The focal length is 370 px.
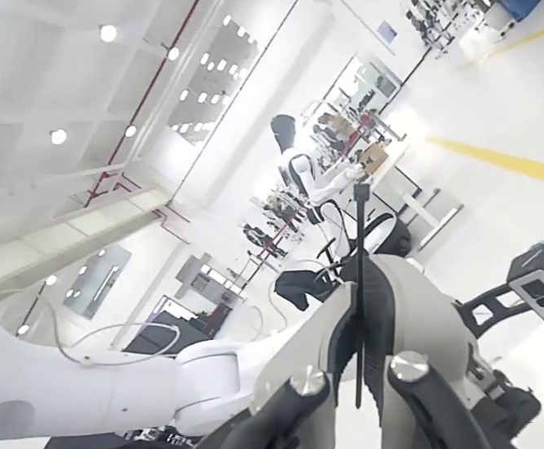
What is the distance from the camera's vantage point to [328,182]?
2859 mm

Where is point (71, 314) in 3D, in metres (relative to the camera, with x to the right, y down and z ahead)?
(-3.268, 1.617, 7.018)

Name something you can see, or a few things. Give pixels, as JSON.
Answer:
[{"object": "zip tie", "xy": [361, 219]}]

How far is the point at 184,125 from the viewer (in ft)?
25.867

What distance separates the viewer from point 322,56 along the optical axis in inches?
274.97

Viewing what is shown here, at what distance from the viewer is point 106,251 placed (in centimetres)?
731.0

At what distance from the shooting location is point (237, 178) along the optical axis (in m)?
7.691

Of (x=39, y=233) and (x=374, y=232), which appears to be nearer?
(x=374, y=232)

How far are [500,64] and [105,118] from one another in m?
5.945

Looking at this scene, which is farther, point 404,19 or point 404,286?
point 404,19

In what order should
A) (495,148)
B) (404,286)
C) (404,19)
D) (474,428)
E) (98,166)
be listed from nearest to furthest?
(474,428), (404,286), (495,148), (404,19), (98,166)

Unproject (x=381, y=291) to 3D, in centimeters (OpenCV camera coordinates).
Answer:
(3.3, 2.0, 10.2)

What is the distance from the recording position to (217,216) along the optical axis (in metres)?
7.822

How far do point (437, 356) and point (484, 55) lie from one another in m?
6.078

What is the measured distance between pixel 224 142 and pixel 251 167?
2.319 ft

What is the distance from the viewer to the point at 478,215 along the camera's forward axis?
7.340 feet

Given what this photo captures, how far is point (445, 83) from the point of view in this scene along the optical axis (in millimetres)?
5716

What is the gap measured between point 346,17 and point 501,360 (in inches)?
286.91
